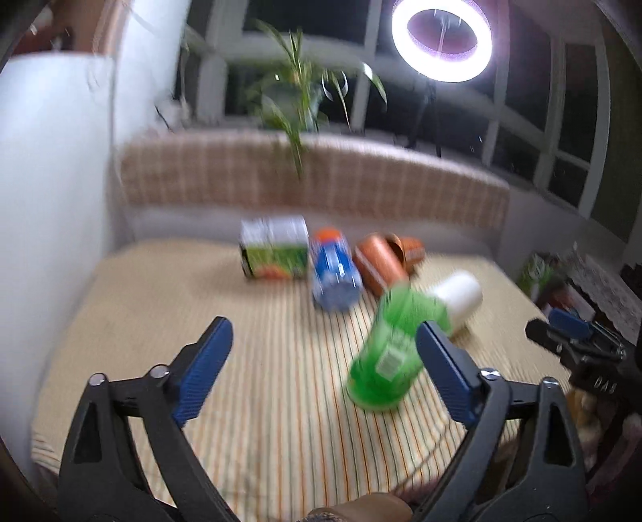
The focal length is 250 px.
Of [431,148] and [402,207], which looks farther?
[431,148]

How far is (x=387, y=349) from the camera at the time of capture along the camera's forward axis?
0.538ft

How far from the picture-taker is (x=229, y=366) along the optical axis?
0.755ft

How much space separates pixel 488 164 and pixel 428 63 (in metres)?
1.15

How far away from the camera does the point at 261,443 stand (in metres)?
0.17

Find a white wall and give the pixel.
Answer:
(48, 200)

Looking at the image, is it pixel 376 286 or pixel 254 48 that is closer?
pixel 376 286

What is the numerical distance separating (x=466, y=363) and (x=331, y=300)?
23.8 centimetres

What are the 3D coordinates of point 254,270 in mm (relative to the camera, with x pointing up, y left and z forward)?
(-22, 95, 341)

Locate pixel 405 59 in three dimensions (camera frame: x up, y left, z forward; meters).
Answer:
(0.474, -0.203, 0.436)

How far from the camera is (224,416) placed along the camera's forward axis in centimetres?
18.1

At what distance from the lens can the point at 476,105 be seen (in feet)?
3.41

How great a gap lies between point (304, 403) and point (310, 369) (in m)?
0.04

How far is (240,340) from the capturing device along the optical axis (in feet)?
0.86

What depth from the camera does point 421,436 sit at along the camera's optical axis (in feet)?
0.59

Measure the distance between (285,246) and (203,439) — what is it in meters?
0.26

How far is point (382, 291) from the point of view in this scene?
337 millimetres

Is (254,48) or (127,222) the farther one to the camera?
(254,48)

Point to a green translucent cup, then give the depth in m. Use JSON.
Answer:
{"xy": [384, 357], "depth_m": 0.168}
